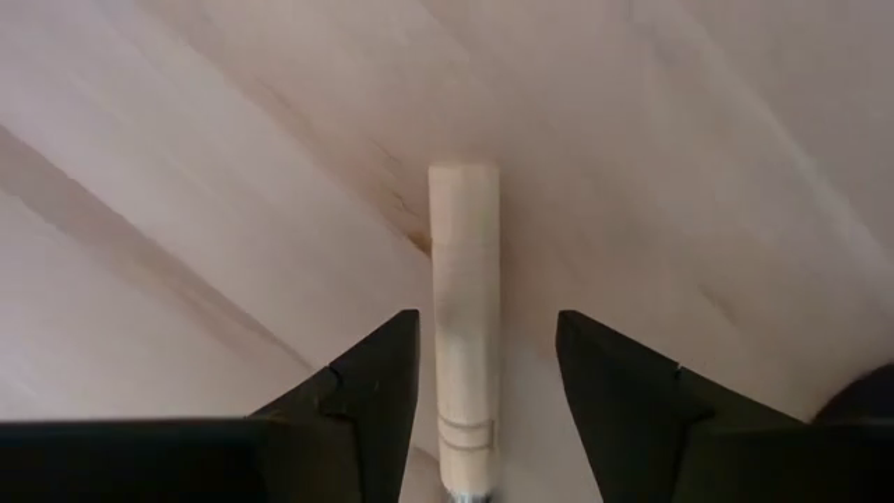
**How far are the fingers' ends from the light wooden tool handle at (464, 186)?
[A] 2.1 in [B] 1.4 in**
B

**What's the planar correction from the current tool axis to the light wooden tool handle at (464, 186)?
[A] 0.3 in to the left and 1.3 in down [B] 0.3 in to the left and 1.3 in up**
B

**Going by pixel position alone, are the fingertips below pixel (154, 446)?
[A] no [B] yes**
A

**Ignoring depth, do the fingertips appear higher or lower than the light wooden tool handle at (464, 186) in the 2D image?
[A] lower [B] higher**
A

